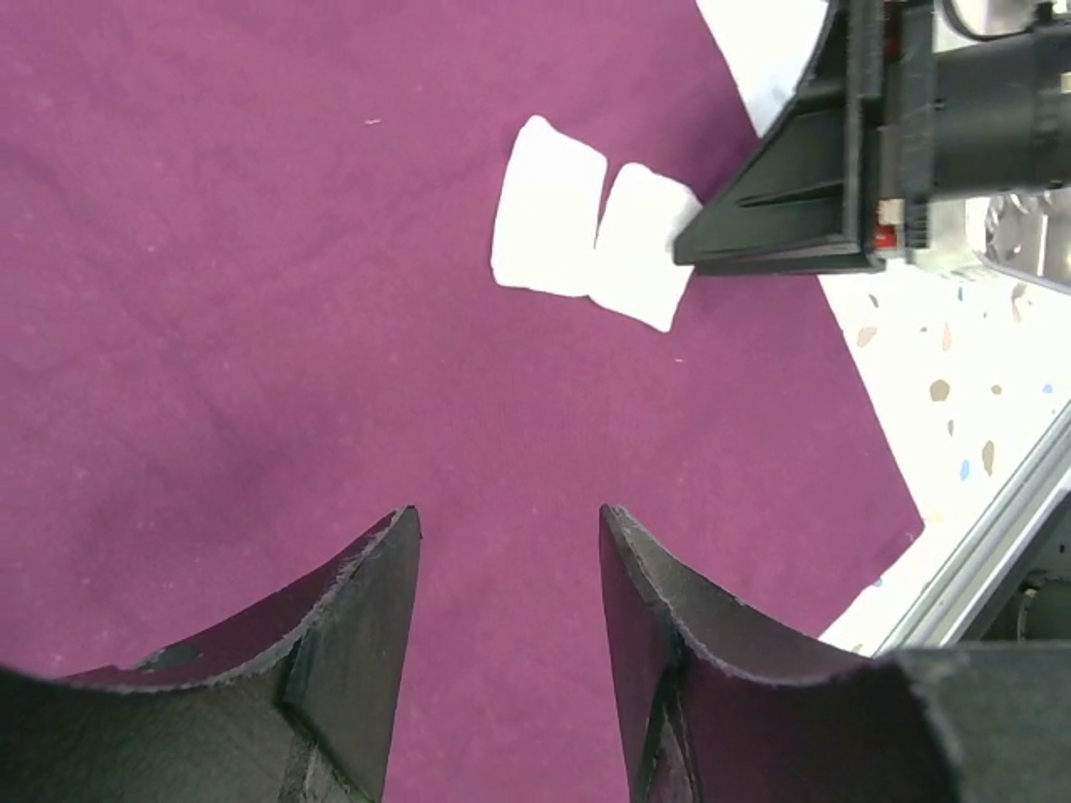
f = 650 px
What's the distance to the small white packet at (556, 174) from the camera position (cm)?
Estimated at 29.2 centimeters.
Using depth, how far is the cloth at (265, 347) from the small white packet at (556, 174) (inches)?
Approximately 5.7 inches.
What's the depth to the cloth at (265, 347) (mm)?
Depth: 246 millimeters.
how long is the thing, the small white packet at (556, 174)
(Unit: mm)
I'd guess 73 millimeters.
